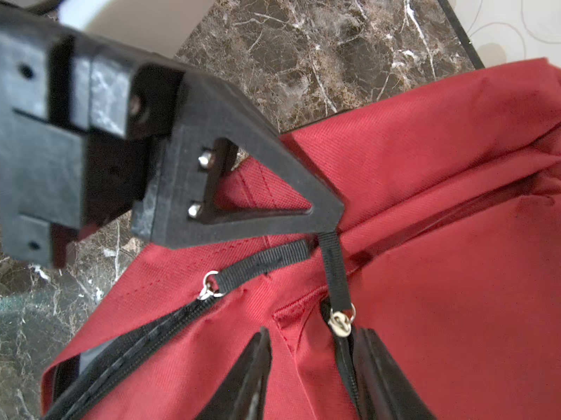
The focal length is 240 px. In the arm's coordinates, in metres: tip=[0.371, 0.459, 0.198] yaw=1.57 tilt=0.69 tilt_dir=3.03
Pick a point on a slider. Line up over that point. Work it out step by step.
Slider: at (340, 324)
Spot straight below the gripper: (308, 320)
Offset right in the image ≈ 0.015 m
Offset up in the image ≈ 0.002 m
Image right, in the arm's axes = (cos(yaw), sin(yaw)) = (cos(1.57), sin(1.57)) = (0.001, 1.000)
Image up, in the arm's axes = (-sin(yaw), cos(yaw)) = (-1.000, 0.001)
Move = offset right × image right + offset up × image up = 0.015 × (0.001, 1.000) + 0.002 × (-1.000, 0.001) = (-0.002, 0.015) m
Target = tip + move = (0.371, 0.459) + (-0.002, 0.015) = (0.369, 0.474) m
Distance to move = √((-0.002)² + 0.015²) = 0.015 m
Lined up before moving (within 0.02 m)? 0.015 < 0.02, so yes
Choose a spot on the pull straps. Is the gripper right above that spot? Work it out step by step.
Pull straps: at (333, 271)
Spot straight below the gripper: (308, 320)
Offset right in the image ≈ 0.011 m
Offset up in the image ≈ 0.025 m
Image right, in the arm's axes = (cos(yaw), sin(yaw)) = (cos(1.57), sin(1.57)) = (0.001, 1.000)
Image up, in the arm's axes = (-sin(yaw), cos(yaw)) = (-1.000, 0.001)
Move = offset right × image right + offset up × image up = 0.011 × (0.001, 1.000) + 0.025 × (-1.000, 0.001) = (-0.025, 0.011) m
Target = tip + move = (0.371, 0.459) + (-0.025, 0.011) = (0.346, 0.470) m
Distance to move = √((-0.025)² + 0.011²) = 0.027 m
Lined up (within 0.02 m)? 0.027 ≥ 0.02, so no
